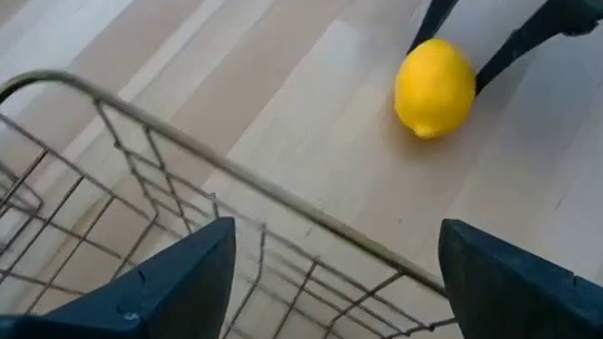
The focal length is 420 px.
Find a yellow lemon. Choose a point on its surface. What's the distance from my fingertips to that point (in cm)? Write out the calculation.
Where the fingertips would meet: pixel (326, 239), depth ~ 11.0 cm
Yellow lemon: pixel (436, 78), depth ~ 25.3 cm
Forward = object depth - fingertip depth = 25.3 - 11.0 = 14.3 cm
Right of the fingertips ~ 8.0 cm
Down from the fingertips ~ -7.2 cm
Straight-line distance = sqrt(forward**2 + right**2 + down**2) = sqrt(14.3**2 + 8.0**2 + (-7.2)**2) = 17.9 cm
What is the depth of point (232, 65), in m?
0.31
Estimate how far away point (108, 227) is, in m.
0.27
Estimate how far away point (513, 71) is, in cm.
30.6
